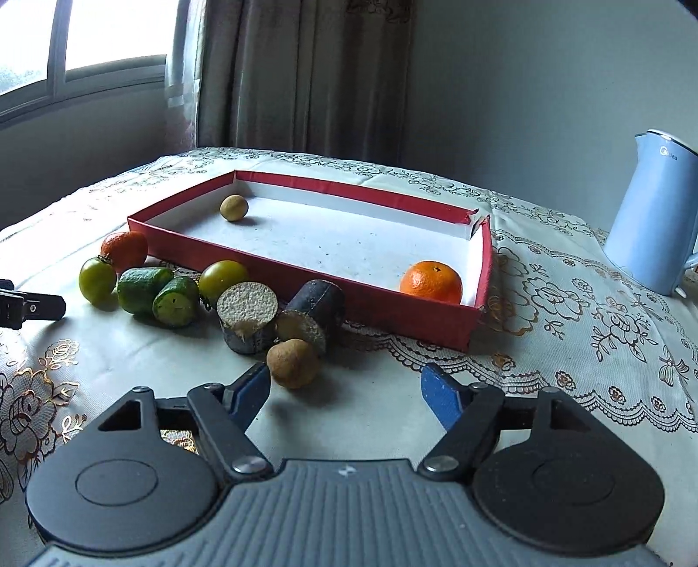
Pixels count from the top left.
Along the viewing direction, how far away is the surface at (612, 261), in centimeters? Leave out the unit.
37.7
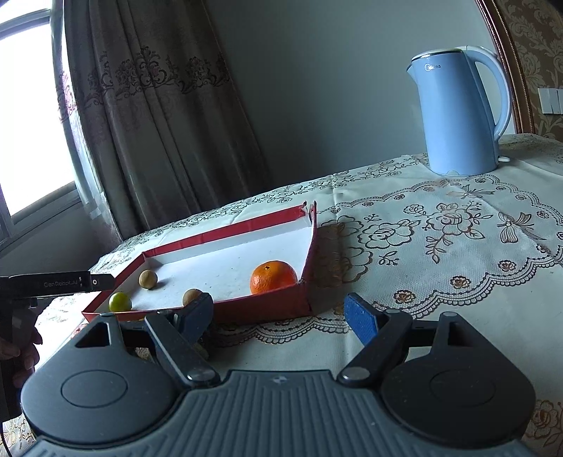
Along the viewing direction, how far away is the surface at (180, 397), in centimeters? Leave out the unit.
4.8
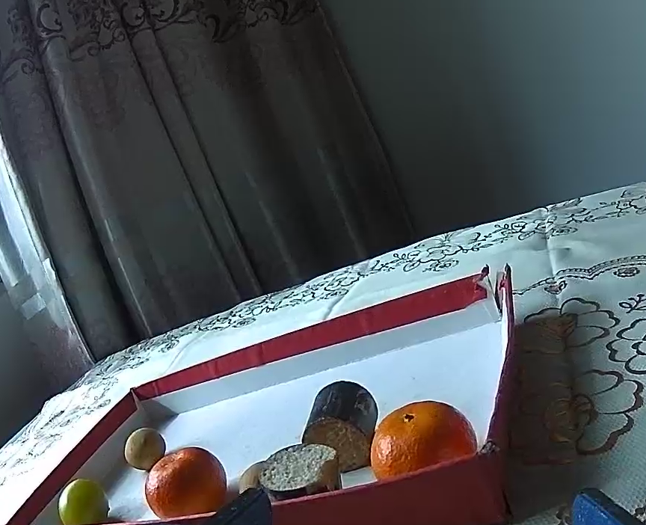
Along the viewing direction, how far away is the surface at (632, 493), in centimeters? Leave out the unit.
16.3
